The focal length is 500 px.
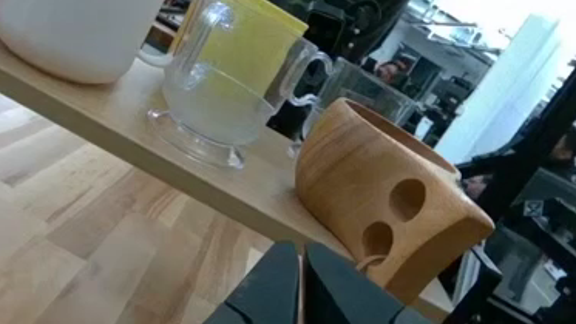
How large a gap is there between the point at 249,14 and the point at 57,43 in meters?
0.122

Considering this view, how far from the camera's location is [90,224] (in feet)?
1.434

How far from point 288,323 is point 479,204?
767 mm

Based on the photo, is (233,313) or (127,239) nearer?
(233,313)

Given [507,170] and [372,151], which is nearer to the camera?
[372,151]

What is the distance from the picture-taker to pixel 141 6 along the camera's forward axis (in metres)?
0.273

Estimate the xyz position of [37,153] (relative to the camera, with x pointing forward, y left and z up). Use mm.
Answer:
(495, 255, 9)

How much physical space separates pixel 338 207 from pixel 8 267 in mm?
233

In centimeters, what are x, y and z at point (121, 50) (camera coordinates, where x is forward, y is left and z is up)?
(28.1, 9.5, 6.3)

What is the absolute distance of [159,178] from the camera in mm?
262

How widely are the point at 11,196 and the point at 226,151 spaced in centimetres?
22.2

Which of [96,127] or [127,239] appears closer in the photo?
[96,127]

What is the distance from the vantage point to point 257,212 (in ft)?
0.882

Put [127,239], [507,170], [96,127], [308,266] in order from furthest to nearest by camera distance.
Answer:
1. [507,170]
2. [127,239]
3. [96,127]
4. [308,266]

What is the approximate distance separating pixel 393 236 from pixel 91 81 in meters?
0.189

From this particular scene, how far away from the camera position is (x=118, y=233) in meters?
0.449

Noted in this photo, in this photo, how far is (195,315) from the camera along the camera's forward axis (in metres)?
0.404

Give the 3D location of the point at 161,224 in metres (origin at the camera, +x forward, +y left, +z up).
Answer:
(0.507, 0.131, -0.065)

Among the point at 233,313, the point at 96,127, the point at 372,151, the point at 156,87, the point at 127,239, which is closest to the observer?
the point at 233,313

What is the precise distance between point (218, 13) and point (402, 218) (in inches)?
6.82

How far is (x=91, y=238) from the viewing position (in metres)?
0.419

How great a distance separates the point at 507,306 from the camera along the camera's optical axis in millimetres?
839

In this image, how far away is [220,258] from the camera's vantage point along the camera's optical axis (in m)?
0.511
